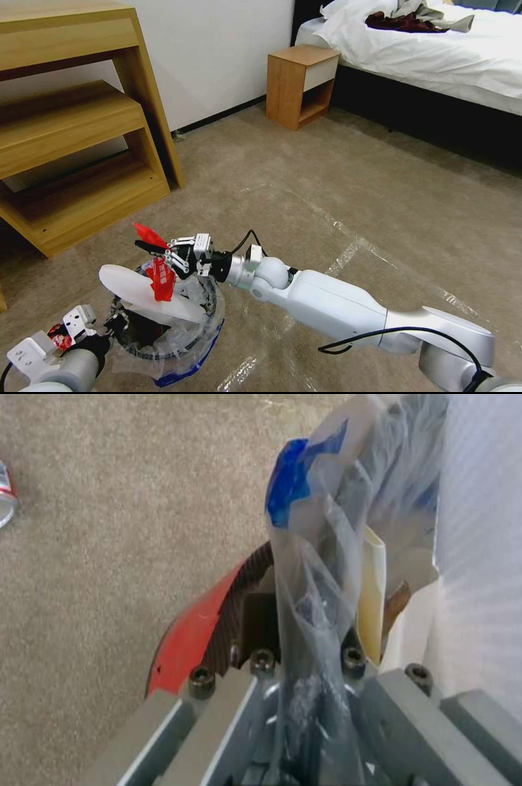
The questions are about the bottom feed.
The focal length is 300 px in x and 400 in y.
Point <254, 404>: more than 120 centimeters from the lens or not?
no
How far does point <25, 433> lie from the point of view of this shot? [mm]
That's 392 millimeters.
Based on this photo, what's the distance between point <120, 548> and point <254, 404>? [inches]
Best guess: 12.9 inches.
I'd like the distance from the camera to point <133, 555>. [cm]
Its depth is about 41.5 centimeters.
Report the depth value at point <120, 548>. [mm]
Roughly 410 millimeters from the viewpoint.
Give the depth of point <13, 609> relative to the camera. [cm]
Around 34.4 centimeters.
